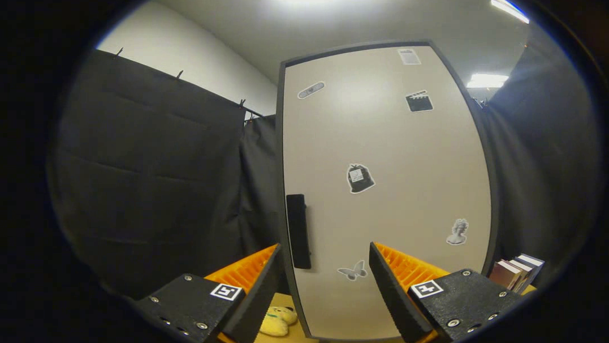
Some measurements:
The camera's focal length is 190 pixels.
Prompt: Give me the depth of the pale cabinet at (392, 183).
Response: Around 245mm.

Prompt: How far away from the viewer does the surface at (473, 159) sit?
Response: Around 193mm.

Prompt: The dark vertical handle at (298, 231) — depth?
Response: Around 269mm.

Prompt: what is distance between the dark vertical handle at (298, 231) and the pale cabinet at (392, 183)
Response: Around 166mm.

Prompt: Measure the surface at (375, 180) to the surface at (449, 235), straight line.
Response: Around 160mm.

